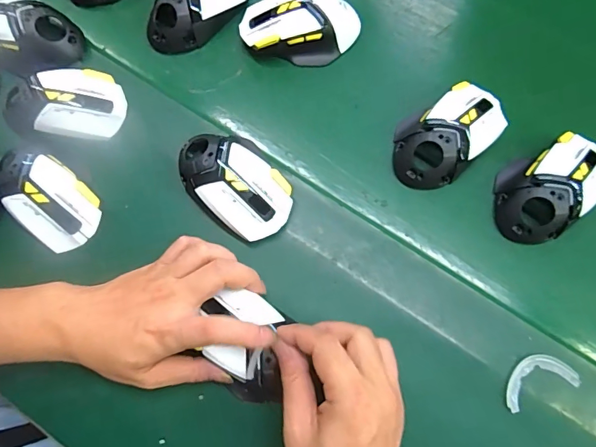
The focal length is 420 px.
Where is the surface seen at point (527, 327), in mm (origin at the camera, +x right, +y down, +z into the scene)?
(197, 89, 363)

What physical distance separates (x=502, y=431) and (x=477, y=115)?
275mm

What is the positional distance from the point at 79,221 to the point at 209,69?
19.7 cm

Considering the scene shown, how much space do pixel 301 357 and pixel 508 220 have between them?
0.741 ft

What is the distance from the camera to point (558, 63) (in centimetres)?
51.5

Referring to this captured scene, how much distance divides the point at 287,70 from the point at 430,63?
0.150m

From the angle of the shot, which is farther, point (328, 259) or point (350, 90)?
point (350, 90)

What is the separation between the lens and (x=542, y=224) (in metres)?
0.373

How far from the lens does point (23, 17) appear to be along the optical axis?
403mm

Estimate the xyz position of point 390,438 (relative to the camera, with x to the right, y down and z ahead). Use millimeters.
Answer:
(61, 142, 279)

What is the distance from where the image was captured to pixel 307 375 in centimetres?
30.8

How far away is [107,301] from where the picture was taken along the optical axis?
32.8 cm

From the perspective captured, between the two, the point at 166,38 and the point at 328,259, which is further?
the point at 166,38

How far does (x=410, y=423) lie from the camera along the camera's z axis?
0.350 meters

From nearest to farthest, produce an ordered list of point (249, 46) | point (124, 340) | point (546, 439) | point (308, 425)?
point (308, 425), point (124, 340), point (546, 439), point (249, 46)

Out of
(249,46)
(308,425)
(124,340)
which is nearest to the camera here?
(308,425)

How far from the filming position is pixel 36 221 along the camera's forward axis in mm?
364

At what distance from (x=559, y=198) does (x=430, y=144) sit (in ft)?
0.390

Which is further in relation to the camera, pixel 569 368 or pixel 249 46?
pixel 249 46

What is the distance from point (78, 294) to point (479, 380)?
0.336 m

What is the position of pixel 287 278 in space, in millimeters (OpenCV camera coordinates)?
(-9, 49, 381)

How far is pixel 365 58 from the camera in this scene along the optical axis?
44.4 centimetres

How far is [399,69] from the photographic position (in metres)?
0.441
